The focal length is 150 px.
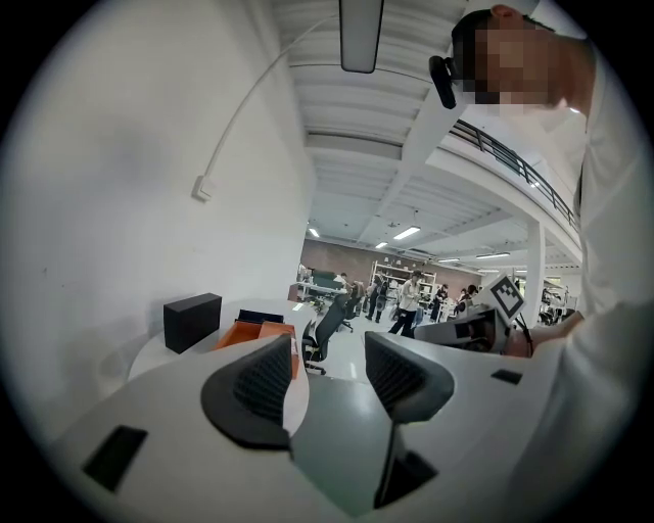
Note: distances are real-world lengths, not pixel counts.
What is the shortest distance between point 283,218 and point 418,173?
1.774 m

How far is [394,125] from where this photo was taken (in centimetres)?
113.5

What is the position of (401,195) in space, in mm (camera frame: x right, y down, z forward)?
(1275, -1131, 2382)

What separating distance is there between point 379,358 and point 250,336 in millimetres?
670

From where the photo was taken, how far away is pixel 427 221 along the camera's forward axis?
9.712 ft

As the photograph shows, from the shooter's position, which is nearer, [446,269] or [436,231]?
[436,231]

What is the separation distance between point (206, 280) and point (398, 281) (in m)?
4.300

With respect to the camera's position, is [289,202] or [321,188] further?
[321,188]

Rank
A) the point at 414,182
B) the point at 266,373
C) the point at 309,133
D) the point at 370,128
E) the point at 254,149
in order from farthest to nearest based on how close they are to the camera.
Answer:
the point at 414,182 > the point at 309,133 > the point at 370,128 > the point at 254,149 > the point at 266,373

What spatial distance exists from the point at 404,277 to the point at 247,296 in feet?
13.356

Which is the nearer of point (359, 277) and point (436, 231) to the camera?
point (436, 231)

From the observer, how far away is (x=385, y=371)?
0.068m

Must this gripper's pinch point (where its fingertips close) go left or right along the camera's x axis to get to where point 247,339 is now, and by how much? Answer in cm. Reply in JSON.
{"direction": "left", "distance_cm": 33.2}

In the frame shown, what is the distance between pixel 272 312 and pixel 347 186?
2.350 metres

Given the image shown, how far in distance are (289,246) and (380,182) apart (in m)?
1.700

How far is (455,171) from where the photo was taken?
1222mm

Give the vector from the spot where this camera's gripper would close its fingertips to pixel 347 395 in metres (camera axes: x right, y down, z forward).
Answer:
(0.206, 1.308, 1.149)

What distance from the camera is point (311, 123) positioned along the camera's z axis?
1.321m

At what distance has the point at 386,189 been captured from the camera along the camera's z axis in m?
2.315

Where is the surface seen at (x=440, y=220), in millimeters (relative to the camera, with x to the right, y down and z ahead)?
(2391, -866, 2747)

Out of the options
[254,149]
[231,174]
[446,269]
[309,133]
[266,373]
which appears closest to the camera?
[266,373]

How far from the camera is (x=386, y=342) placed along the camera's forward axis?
2.95 inches

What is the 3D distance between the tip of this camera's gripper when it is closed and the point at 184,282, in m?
0.766

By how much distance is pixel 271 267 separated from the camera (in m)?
1.444

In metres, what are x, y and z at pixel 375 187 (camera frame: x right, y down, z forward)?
(0.807, -1.227, 2.349)

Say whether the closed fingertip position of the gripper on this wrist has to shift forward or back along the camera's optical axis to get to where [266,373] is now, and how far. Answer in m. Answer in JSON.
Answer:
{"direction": "back", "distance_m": 0.043}

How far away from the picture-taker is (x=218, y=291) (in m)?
0.772
